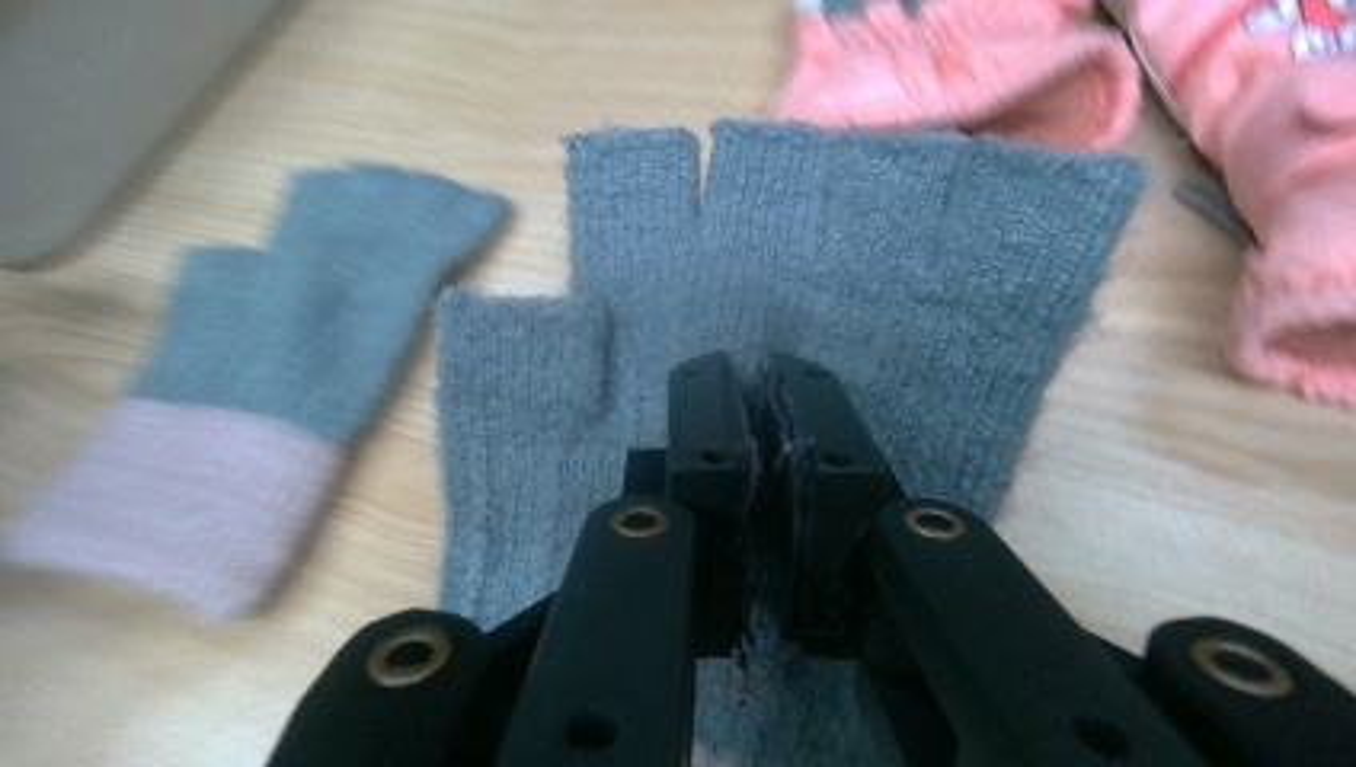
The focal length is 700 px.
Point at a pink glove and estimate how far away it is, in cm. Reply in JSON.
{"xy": [973, 65], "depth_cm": 17.4}
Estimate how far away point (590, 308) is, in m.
0.113
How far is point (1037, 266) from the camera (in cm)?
9.8
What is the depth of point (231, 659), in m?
0.185
